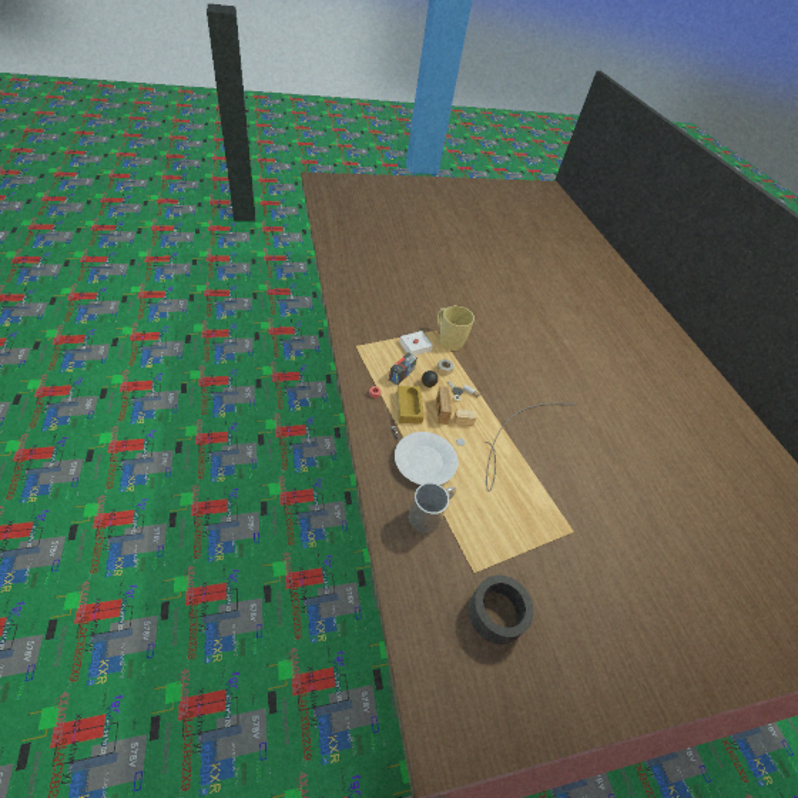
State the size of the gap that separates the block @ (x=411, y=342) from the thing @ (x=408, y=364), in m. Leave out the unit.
0.031
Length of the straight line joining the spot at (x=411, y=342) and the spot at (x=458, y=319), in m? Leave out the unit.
0.153
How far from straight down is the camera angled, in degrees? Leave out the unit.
41
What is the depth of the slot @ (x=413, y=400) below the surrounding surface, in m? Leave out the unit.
0.016
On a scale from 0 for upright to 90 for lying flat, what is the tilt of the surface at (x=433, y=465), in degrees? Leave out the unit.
88
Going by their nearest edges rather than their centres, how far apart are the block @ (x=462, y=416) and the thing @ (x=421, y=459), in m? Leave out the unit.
0.063
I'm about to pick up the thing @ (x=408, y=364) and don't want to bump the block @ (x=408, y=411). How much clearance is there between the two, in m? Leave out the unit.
0.022
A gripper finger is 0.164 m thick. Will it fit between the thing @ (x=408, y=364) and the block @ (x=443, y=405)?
no
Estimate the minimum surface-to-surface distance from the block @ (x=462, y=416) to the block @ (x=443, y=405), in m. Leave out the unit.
0.016
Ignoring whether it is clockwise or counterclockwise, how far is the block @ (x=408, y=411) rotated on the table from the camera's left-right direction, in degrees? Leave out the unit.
86
